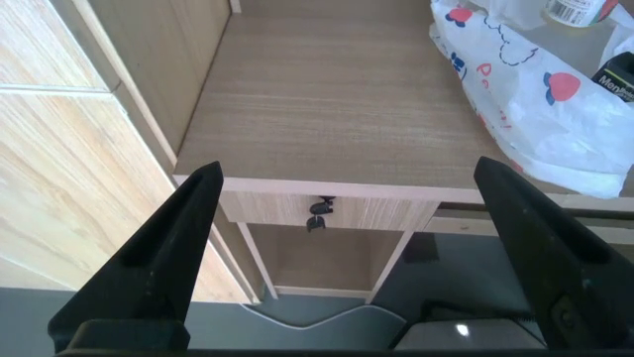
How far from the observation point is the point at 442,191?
35.4 centimetres

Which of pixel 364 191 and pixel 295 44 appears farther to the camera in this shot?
pixel 295 44

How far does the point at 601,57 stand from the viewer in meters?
0.396

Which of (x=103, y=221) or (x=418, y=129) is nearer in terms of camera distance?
(x=418, y=129)

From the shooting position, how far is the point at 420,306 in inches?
37.34

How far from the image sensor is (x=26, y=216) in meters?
0.468

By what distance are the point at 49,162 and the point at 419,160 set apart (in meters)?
0.413

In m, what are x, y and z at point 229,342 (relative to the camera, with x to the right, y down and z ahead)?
(-0.250, 0.440, 0.899)

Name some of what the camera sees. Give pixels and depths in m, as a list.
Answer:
- bag (536, 89): 0.303 m

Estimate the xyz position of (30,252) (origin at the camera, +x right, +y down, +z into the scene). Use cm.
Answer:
(-54.5, 12.6, 60.1)

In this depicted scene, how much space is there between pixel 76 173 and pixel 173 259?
368mm

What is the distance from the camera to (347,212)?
44.0 centimetres

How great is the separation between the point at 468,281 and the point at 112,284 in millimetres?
1084

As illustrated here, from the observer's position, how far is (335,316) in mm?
929

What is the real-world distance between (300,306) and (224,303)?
0.737 ft

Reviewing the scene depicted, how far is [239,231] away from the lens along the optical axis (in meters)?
0.653

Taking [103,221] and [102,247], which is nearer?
[103,221]

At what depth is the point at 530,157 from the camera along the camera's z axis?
1.054ft
